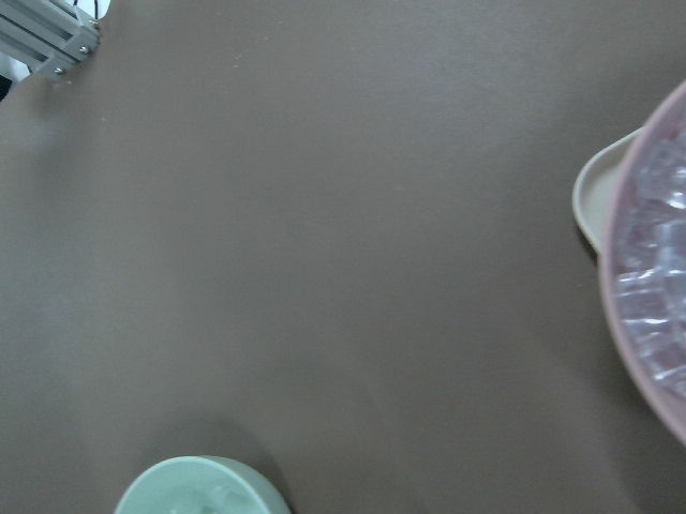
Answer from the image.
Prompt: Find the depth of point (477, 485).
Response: Close to 300 millimetres.

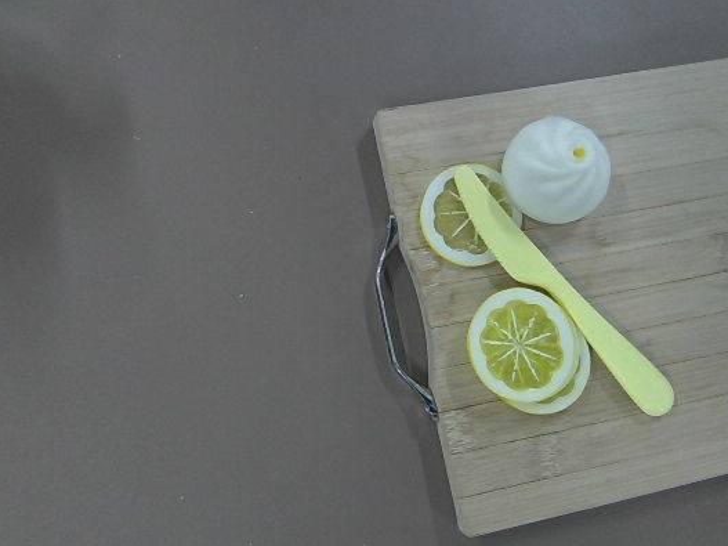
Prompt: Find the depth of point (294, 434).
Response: Close to 348 millimetres.

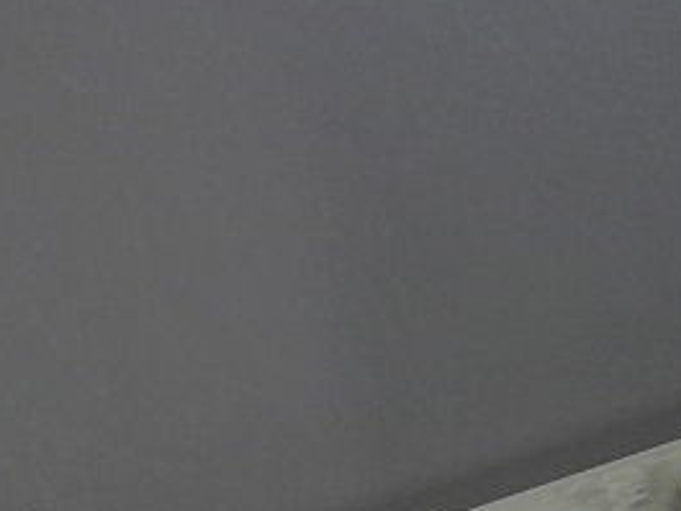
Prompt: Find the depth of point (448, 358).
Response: Close to 263 millimetres.

